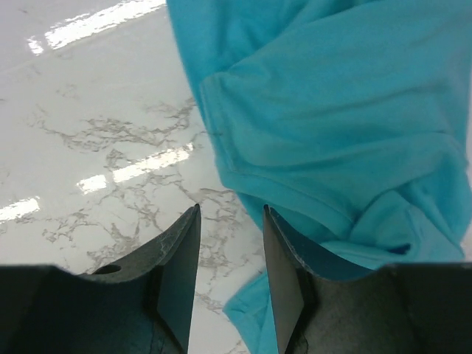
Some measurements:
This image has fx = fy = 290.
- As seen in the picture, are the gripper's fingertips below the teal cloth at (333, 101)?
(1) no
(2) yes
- (2)
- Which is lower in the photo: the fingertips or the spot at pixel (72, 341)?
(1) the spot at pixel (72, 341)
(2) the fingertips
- (1)
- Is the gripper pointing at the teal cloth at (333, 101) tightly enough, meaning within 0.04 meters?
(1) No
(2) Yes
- (1)
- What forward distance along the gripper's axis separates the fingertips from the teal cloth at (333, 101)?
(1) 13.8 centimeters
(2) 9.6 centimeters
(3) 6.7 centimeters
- (3)
